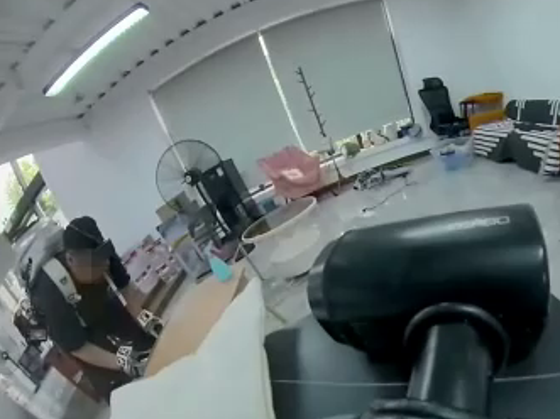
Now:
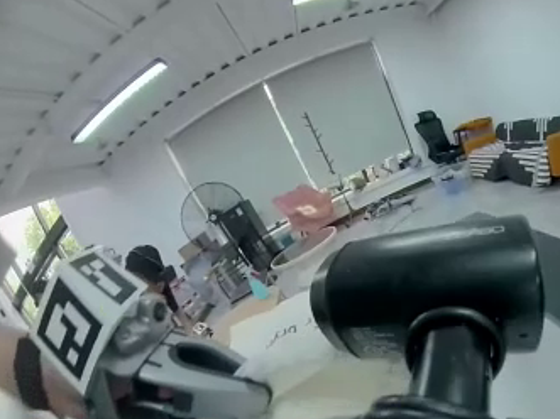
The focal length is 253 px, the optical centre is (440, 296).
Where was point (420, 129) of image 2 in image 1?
[424, 96]
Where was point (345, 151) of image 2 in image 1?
[340, 112]
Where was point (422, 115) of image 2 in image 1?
[427, 82]
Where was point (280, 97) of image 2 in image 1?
[274, 50]
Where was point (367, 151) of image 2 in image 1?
[364, 114]
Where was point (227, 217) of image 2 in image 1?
[206, 177]
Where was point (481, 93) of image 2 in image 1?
[496, 66]
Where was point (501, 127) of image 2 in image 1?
[512, 105]
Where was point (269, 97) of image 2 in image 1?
[264, 49]
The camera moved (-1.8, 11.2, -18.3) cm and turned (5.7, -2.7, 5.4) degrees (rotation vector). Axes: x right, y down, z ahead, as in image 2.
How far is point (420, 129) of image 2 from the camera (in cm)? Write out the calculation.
Match in image 1: (424, 96)
Lens distortion: too large to triangulate
Depth by eye ≈ 350.0 cm
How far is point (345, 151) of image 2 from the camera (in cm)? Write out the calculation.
Match in image 1: (340, 112)
Lens distortion: too large to triangulate
Depth by eye ≈ 355.1 cm
